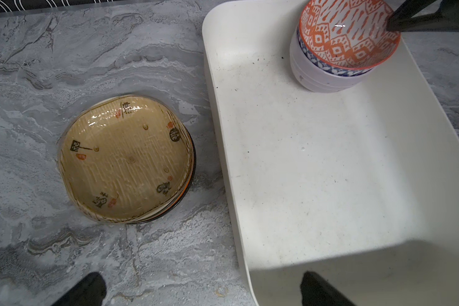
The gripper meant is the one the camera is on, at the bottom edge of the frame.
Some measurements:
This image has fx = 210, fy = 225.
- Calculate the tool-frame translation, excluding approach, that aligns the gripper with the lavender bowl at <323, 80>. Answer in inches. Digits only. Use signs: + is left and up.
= [-6.2, 2.4]
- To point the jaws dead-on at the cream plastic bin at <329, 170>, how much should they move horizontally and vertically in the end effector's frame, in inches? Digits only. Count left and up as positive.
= [-7.0, -1.8]
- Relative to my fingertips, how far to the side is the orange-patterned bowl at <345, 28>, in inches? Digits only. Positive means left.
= -8.3
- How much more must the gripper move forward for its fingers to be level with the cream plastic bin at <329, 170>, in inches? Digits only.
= 7.6
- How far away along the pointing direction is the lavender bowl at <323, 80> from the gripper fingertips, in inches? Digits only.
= 8.9
